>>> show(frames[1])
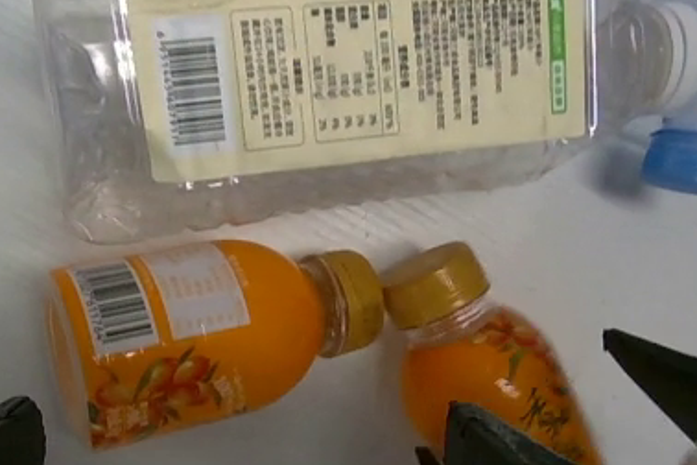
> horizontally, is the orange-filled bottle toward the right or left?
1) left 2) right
1) left
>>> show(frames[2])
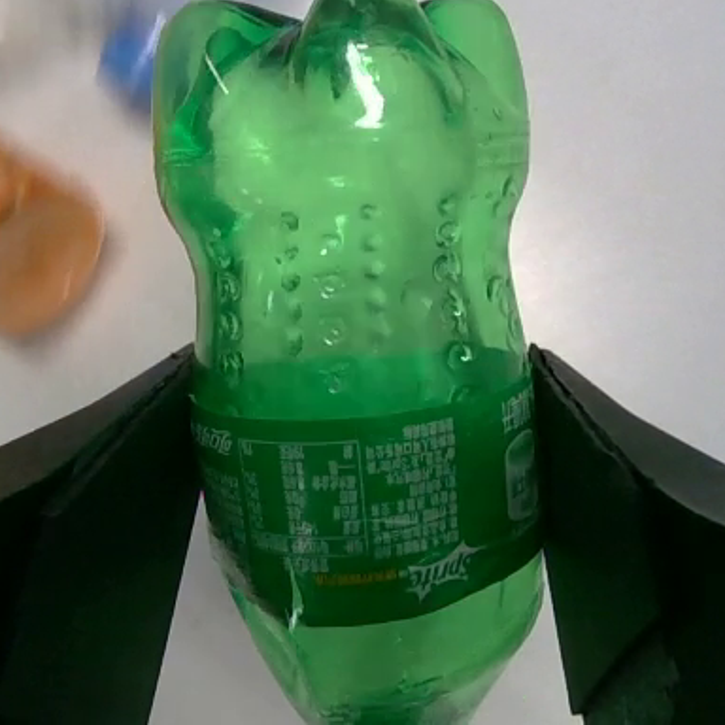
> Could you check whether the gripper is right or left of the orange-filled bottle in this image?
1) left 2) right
2) right
